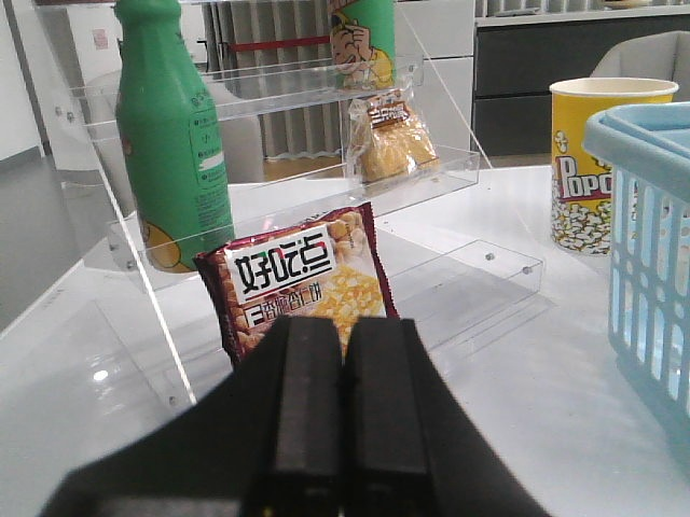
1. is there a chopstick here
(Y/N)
N
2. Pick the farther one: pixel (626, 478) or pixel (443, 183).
pixel (443, 183)
